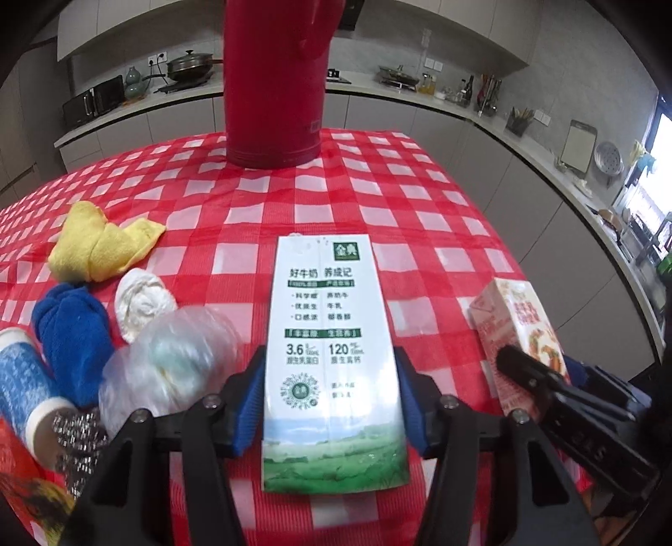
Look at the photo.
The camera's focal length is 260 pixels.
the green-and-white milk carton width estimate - 0.056 meters
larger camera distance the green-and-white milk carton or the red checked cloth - The red checked cloth
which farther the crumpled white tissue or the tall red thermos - The tall red thermos
